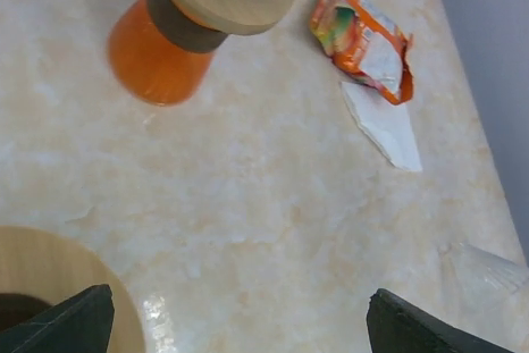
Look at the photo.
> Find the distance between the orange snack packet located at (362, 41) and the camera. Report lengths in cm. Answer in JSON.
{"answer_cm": 53.3}
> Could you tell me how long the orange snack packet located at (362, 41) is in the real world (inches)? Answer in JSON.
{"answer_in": 6.0}
